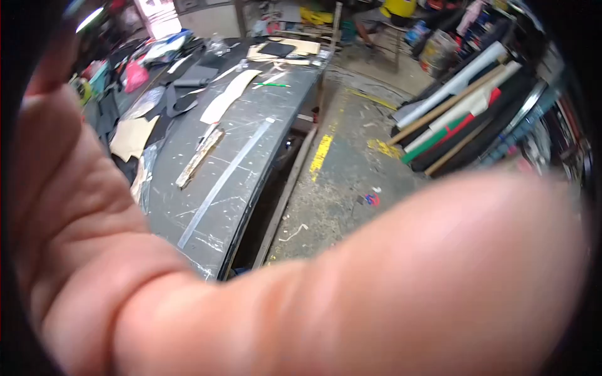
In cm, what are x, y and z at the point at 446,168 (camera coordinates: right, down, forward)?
(132.1, -25.6, 137.5)

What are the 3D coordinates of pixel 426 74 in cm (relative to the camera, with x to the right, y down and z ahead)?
(153.2, -151.1, 163.9)

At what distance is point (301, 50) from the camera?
86.0cm

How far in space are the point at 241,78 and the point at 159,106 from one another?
0.519 meters

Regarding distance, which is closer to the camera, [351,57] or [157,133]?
[157,133]

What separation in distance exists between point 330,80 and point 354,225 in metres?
1.612

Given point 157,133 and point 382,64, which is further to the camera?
point 382,64

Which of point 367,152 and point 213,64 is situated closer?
point 213,64

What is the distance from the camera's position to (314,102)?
1.409m

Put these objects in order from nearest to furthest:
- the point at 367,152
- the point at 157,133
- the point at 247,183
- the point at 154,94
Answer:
the point at 247,183 < the point at 157,133 < the point at 154,94 < the point at 367,152

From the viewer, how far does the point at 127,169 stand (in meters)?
0.607

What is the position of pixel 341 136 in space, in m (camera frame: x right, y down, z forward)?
(0.365, -0.552, 1.698)

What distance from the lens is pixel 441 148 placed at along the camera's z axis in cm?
136.2

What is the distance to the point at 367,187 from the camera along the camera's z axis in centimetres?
160.1

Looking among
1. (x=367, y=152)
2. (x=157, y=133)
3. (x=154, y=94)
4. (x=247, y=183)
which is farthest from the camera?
(x=367, y=152)

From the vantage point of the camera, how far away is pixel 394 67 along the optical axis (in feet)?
5.453

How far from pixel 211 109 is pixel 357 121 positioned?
4.829 feet

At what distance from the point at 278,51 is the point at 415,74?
1870 mm

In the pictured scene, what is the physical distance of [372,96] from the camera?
180.7 centimetres

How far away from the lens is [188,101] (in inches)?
29.79

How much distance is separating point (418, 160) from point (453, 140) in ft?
1.372

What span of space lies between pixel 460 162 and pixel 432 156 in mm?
303

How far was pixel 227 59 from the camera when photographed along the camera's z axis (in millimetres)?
849
